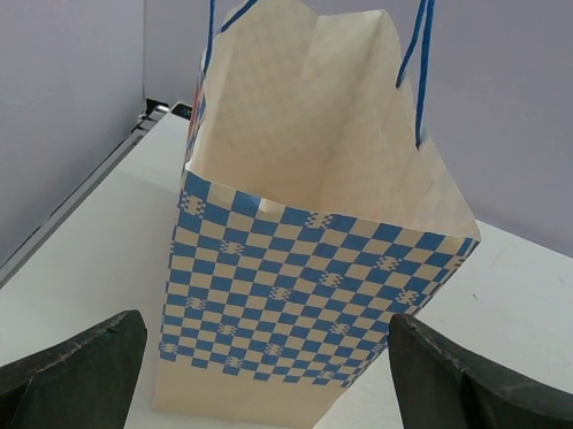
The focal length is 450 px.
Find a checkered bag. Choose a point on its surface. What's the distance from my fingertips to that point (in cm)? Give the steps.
Where the fingertips would meet: at (263, 323), depth ≈ 14.9 cm
Checkered bag: at (287, 285), depth ≈ 25.5 cm
Forward = object depth − fingertip depth = 25.5 − 14.9 = 10.6 cm
Right of the fingertips ≈ 0.9 cm
Down from the fingertips ≈ -0.9 cm
Total distance = √(forward² + right² + down²) = √(10.6² + 0.9² + (-0.9)²) = 10.7 cm
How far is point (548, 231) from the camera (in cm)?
69.5
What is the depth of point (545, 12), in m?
0.499
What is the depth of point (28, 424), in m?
0.082
